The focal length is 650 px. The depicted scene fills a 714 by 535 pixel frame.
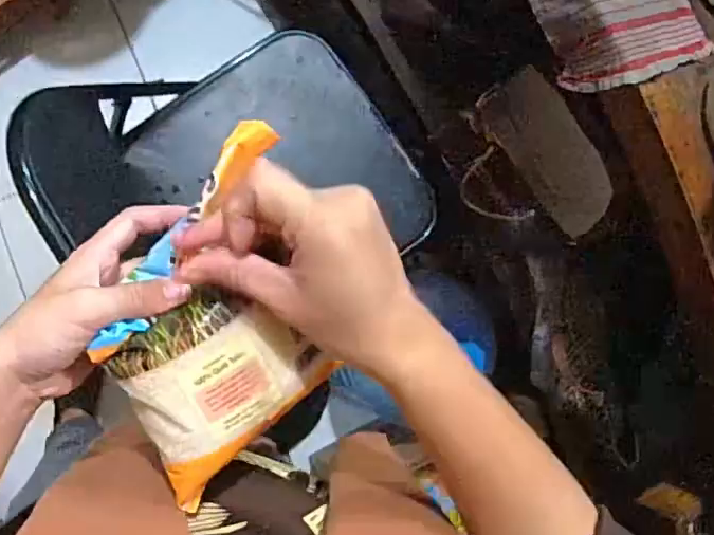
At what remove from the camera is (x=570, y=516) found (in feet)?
1.083

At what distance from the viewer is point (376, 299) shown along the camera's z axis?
290 mm

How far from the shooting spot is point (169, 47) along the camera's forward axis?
1.390 metres

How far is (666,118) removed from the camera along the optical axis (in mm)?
581

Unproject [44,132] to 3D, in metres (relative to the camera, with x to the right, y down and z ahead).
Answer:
(-0.303, -0.142, 0.585)

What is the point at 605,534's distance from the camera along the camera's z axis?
0.342 meters

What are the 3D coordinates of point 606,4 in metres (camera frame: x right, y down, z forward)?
(0.259, -0.253, 0.571)

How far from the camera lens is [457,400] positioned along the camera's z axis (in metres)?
0.307

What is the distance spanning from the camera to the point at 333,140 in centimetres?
98.4

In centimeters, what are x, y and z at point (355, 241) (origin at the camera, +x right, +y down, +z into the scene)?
(0.0, -1.1, 28.1)

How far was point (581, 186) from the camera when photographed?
0.892 metres

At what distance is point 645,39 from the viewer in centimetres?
58.2
